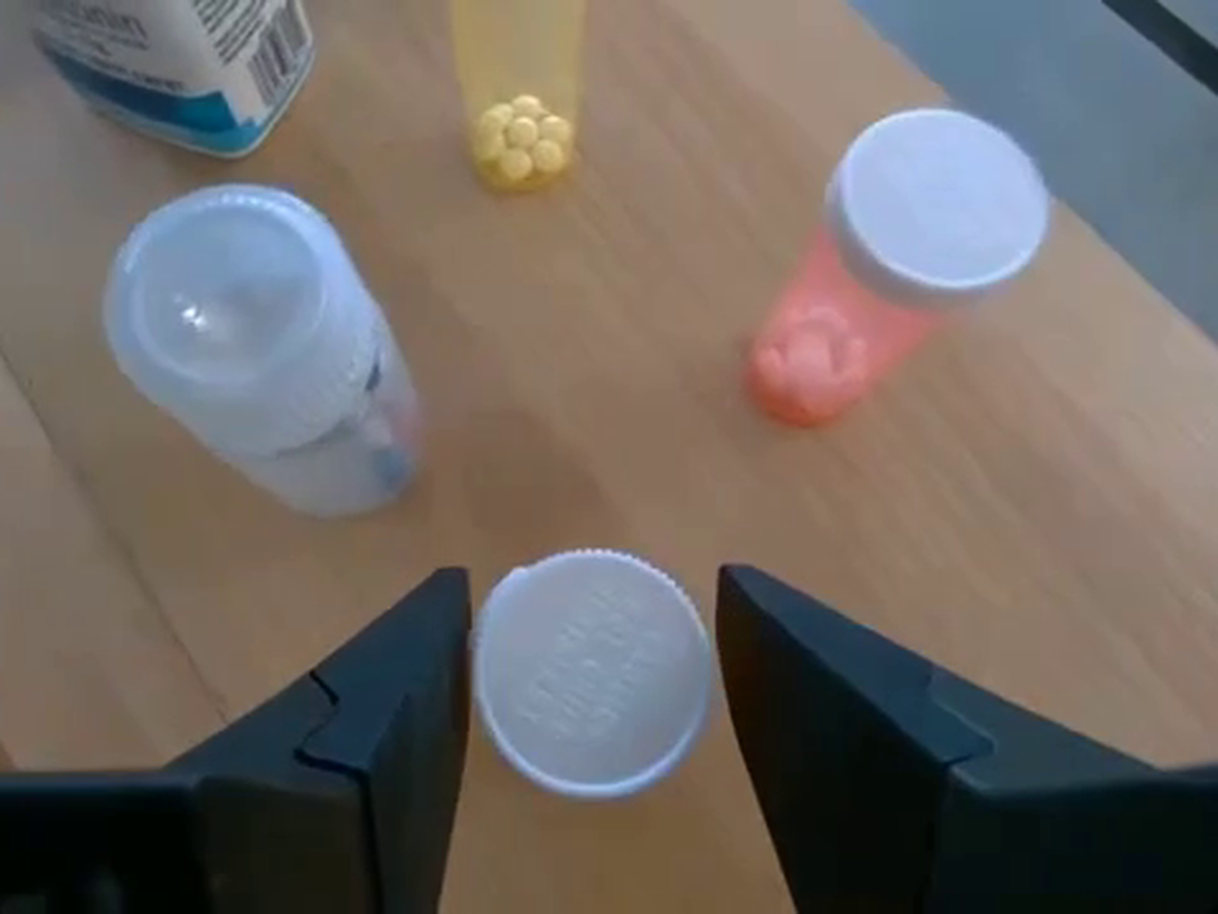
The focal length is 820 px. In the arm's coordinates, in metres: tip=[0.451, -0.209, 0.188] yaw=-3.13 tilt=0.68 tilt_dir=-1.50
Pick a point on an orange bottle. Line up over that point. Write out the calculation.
Orange bottle: pixel (584, 674)
Where the gripper would land: (606, 597)
Gap right in the image ≈ -0.003 m
Gap up in the image ≈ -0.011 m
Image right, in the arm's axes = (cos(yaw), sin(yaw)) = (cos(-3.13), sin(-3.13)) = (-1.000, -0.012)
Image up, in the arm's axes = (-sin(yaw), cos(yaw)) = (0.012, -1.000)
Move = gap right × image right + gap up × image up = -0.003 × (-1.000, -0.012) + (-0.011) × (0.012, -1.000) = (0.003, 0.011) m
New position = tip + move = (0.451, -0.209) + (0.003, 0.011) = (0.454, -0.198) m
Length of the move = √(0.003² + 0.011²) = 0.011 m
Lined up already (within 0.02 m)? 0.011 < 0.02, so yes
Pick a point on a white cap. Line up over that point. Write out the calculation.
White cap: pixel (894, 255)
Where the gripper would land: (606, 597)
Gap right in the image ≈ 0.036 m
Gap up in the image ≈ 0.039 m
Image right, in the arm's axes = (cos(yaw), sin(yaw)) = (cos(-3.13), sin(-3.13)) = (-1.000, -0.012)
Image up, in the arm's axes = (-sin(yaw), cos(yaw)) = (0.012, -1.000)
Move = gap right × image right + gap up × image up = 0.036 × (-1.000, -0.012) + 0.039 × (0.012, -1.000) = (-0.036, -0.039) m
New position = tip + move = (0.451, -0.209) + (-0.036, -0.039) = (0.415, -0.248) m
Length of the move = √((-0.036)² + (-0.039)²) = 0.053 m
Lined up already (within 0.02 m)? 0.053 ≥ 0.02, so no
